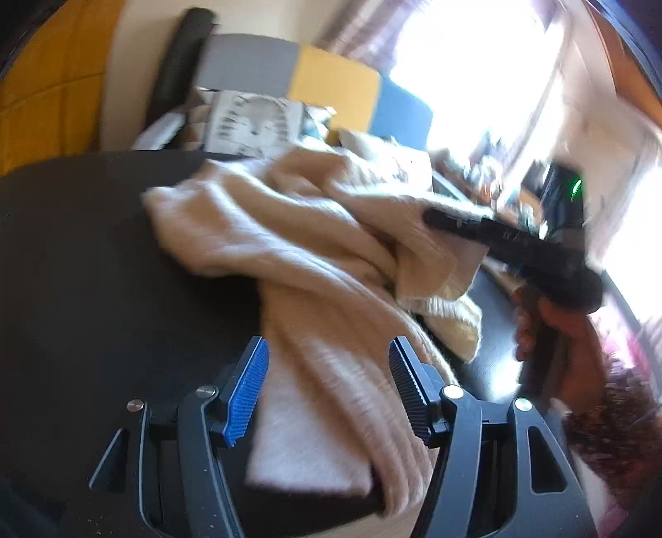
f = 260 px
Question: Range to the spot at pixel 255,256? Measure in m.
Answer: About 0.205 m.

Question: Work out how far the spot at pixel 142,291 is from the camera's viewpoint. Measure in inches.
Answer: Depth: 7.1 in.

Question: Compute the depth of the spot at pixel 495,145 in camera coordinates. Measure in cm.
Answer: Estimated at 144.6 cm.

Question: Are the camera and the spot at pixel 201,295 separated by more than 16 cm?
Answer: yes

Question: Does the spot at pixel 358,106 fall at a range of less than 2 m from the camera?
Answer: yes

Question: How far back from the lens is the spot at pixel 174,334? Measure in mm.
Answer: Approximately 168 mm.

